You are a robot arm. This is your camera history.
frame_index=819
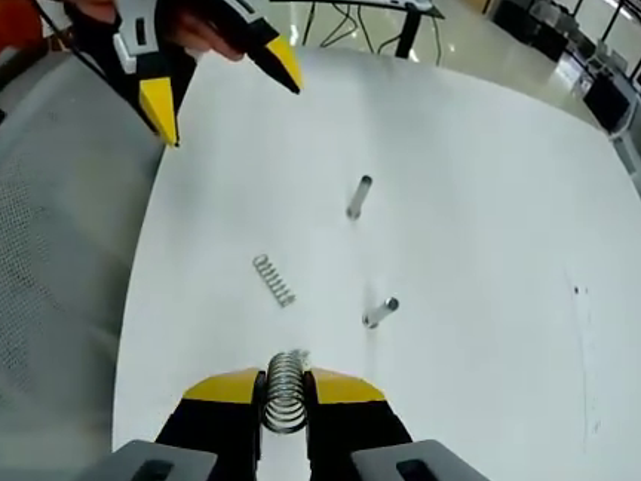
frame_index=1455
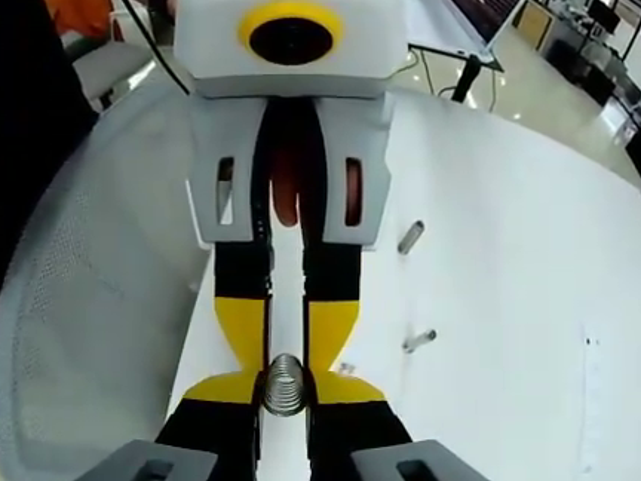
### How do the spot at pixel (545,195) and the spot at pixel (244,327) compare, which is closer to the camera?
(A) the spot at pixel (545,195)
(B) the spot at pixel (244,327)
B

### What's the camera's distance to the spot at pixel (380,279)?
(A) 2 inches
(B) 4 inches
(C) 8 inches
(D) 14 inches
D

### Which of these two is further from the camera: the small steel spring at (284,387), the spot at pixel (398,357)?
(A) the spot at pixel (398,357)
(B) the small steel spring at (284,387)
A

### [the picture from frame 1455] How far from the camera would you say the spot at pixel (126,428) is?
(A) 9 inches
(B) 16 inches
A

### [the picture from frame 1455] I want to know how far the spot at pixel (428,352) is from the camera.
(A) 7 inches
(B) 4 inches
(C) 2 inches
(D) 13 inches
D

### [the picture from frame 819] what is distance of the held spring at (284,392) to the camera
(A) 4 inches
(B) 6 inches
A

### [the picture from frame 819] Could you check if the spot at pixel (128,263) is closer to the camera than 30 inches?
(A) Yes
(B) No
A

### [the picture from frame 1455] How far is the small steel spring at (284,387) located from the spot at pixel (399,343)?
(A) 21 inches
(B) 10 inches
B

